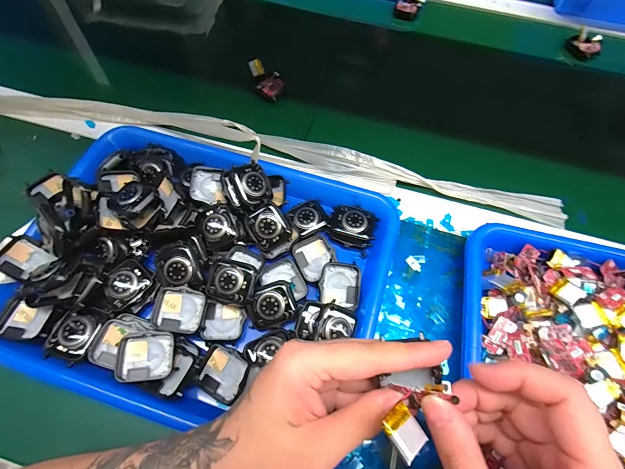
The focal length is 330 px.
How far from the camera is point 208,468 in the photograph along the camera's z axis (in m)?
0.173

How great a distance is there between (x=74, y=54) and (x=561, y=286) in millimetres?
1329

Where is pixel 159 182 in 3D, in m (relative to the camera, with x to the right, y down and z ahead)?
(-0.149, -0.051, 0.319)

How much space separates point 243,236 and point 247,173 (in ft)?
0.205

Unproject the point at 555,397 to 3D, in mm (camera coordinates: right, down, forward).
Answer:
(114, 77, 155)

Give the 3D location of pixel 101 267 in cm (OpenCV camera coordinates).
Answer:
(-19.3, 3.0, 30.2)

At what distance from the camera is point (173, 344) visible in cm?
27.4

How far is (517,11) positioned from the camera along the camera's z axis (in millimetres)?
543

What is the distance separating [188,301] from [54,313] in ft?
0.360

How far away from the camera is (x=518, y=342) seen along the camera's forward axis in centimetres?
26.7

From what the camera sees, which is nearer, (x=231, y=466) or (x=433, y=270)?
(x=231, y=466)

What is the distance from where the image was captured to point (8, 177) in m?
0.366

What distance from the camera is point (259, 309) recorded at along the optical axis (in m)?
0.292

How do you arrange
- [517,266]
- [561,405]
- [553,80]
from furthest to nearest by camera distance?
[553,80]
[517,266]
[561,405]

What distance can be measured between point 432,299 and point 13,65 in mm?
1219

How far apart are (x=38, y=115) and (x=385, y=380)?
1.622 feet

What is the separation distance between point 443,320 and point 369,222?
116mm

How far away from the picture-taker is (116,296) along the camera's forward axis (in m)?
0.287

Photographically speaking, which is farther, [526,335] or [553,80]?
[553,80]

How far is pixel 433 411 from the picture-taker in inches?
7.05

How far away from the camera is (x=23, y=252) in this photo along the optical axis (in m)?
0.300

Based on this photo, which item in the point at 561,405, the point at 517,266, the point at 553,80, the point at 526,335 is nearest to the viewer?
the point at 561,405

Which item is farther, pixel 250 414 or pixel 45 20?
pixel 45 20
